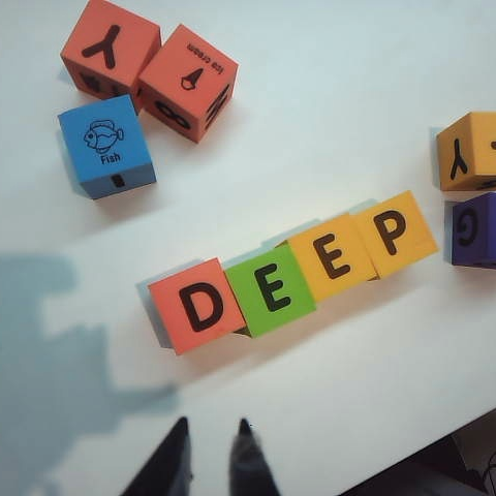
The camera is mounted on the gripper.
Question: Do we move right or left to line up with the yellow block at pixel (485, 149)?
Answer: Right

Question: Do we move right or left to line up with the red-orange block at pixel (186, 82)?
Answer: Left

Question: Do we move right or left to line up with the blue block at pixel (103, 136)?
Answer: Left

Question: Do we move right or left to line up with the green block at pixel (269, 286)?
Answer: Right

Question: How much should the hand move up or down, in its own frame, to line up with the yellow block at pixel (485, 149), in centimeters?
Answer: Down 2.8 centimeters

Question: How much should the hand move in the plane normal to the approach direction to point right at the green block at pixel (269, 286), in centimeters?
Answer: Right 1.4 centimeters, down 9.8 centimeters

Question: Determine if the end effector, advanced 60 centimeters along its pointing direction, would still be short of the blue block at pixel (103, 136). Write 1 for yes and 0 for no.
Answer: 0

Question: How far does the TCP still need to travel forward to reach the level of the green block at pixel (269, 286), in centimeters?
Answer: 20.3 centimeters

